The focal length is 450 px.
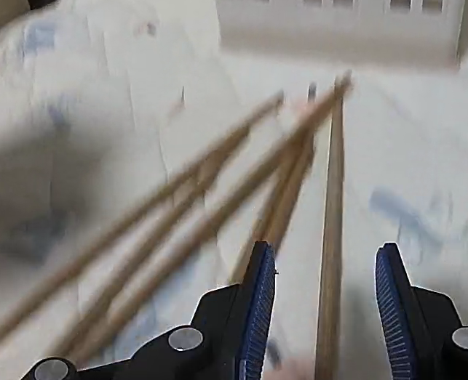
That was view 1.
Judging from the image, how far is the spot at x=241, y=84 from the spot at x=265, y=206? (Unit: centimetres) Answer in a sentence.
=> The distance separating the spot at x=241, y=84 and the spot at x=265, y=206 is roughly 12.1 centimetres.
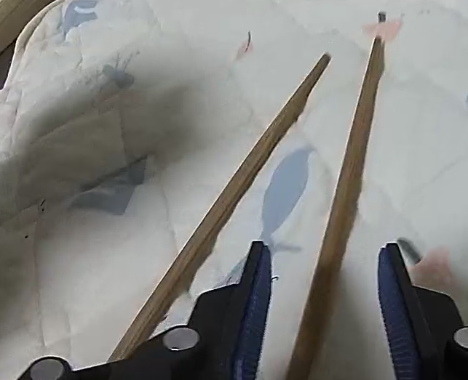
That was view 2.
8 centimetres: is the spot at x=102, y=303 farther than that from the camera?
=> yes
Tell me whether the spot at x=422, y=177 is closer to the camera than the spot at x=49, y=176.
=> yes
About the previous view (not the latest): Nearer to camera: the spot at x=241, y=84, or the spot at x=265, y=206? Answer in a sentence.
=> Between the spot at x=241, y=84 and the spot at x=265, y=206, the one more in the foreground is the spot at x=265, y=206.
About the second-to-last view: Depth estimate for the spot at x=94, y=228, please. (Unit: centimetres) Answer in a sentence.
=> From where the picture was taken, the spot at x=94, y=228 is about 24.1 centimetres away.
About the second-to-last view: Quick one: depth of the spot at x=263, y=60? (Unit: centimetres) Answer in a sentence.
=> The range from the camera to the spot at x=263, y=60 is 33.3 centimetres.
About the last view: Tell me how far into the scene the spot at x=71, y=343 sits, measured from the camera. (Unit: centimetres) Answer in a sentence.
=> The estimated depth of the spot at x=71, y=343 from the camera is 17.6 centimetres.
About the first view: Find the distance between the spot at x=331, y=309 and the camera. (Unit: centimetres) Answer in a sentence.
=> Measured from the camera, the spot at x=331, y=309 is 18.4 centimetres away.
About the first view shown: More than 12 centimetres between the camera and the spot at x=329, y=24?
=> yes
